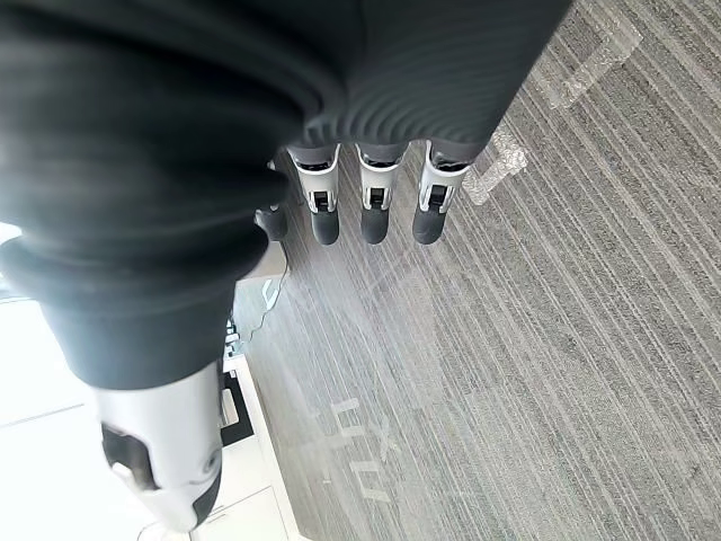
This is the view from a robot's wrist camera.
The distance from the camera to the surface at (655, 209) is 21.8 inches.
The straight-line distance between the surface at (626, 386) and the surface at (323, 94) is 31.1 inches.
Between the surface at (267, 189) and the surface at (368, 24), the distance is 1.2 inches.
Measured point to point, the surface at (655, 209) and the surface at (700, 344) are 8.6 inches apart.
